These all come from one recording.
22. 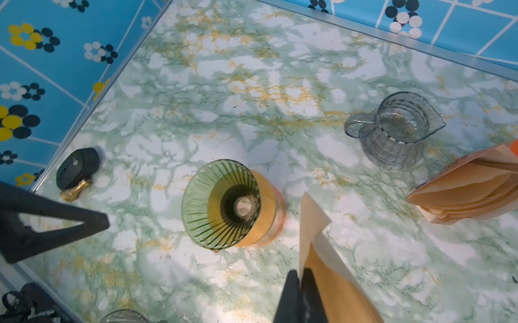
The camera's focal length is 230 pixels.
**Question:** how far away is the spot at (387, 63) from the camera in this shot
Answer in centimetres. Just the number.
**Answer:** 41.1

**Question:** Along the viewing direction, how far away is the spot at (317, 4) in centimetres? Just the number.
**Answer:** 50.5

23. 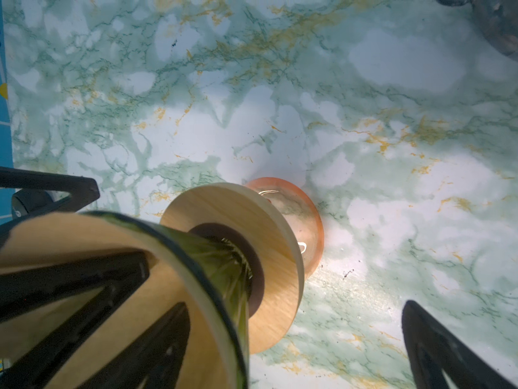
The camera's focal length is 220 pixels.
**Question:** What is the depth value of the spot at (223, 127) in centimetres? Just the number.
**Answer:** 23.6

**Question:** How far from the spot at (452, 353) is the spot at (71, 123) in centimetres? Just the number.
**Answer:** 44.8

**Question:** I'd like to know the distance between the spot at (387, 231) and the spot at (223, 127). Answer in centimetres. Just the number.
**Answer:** 18.8

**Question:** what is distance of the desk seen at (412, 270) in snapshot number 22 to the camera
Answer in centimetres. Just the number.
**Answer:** 32.2

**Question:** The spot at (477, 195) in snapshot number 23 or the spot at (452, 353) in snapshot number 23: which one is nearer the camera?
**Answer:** spot at (452, 353) in snapshot number 23

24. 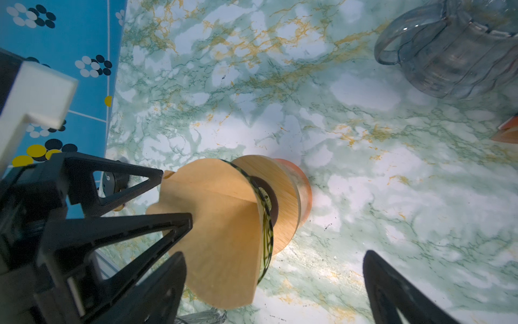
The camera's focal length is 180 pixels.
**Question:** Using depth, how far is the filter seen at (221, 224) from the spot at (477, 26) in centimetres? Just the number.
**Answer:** 24.1

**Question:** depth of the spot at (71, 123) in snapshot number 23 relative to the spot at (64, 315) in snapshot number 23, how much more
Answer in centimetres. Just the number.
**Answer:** 25.4

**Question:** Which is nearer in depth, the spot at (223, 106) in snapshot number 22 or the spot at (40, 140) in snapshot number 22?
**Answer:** spot at (223, 106) in snapshot number 22

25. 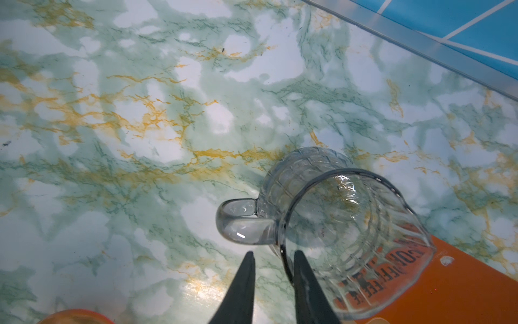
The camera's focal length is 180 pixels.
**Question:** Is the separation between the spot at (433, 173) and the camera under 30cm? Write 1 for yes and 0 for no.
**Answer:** 1

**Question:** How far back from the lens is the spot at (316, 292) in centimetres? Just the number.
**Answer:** 6.6

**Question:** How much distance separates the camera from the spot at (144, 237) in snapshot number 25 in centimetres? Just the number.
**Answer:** 18.6

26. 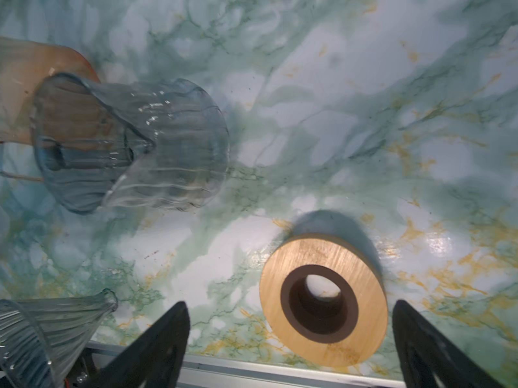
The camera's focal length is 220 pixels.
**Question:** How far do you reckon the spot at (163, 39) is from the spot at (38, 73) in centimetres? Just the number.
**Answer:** 12.6

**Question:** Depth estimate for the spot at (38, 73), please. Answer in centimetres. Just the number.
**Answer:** 24.0

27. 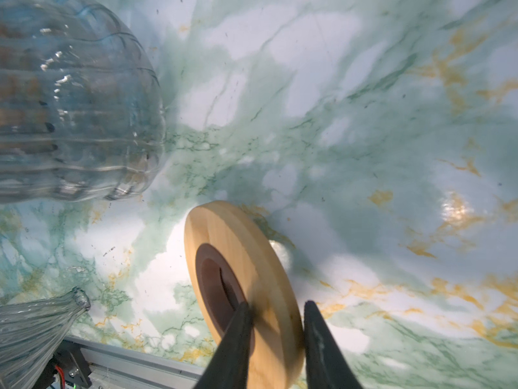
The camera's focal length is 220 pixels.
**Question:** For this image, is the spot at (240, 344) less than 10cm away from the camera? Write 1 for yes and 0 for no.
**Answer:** 1

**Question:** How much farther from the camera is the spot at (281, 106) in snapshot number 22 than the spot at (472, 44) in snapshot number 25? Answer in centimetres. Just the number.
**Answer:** 24.9

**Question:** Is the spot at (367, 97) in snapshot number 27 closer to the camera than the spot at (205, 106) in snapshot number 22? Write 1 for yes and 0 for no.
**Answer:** 1

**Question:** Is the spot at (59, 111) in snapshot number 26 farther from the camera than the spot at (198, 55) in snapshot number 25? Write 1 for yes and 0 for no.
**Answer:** 0

